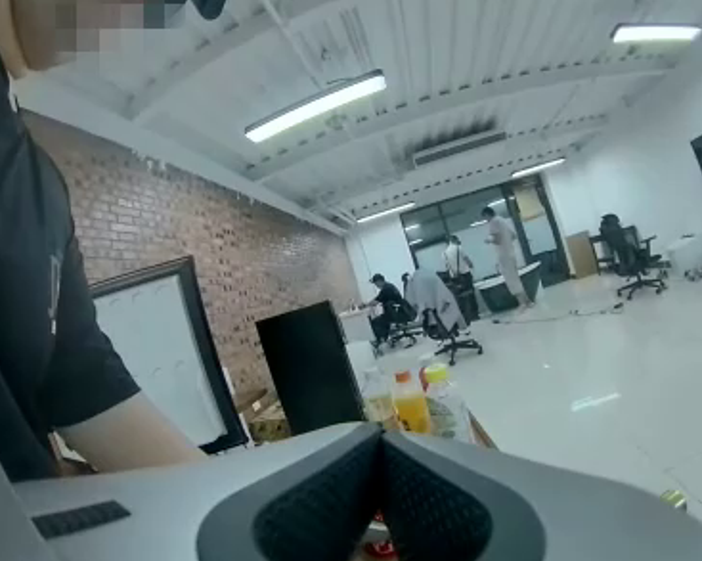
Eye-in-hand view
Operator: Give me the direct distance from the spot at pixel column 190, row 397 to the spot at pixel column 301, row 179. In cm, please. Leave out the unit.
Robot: 393
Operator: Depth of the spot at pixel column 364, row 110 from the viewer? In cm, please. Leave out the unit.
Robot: 291
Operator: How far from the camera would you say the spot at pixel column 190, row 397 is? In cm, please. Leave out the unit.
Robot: 61
